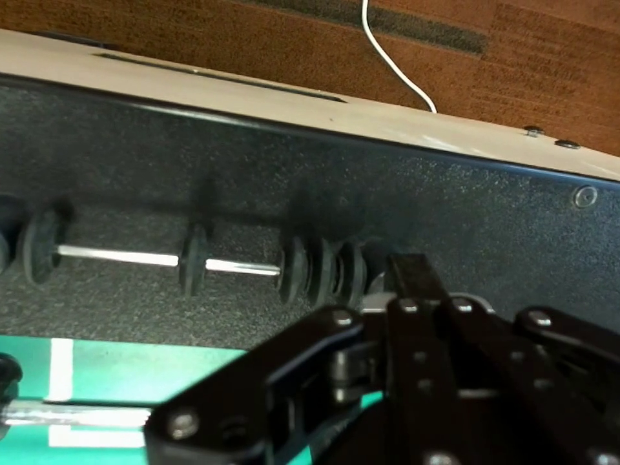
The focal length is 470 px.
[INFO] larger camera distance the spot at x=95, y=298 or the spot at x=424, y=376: spot at x=95, y=298
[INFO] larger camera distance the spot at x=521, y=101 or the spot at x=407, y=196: spot at x=521, y=101
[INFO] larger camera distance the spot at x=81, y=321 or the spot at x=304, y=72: spot at x=304, y=72
